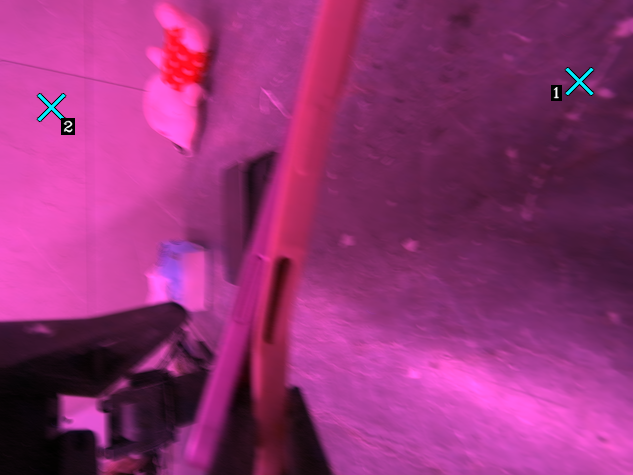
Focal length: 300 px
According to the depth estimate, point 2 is 49.7 cm from the camera.
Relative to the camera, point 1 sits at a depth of 13.0 cm.
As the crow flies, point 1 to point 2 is 73.4 cm.
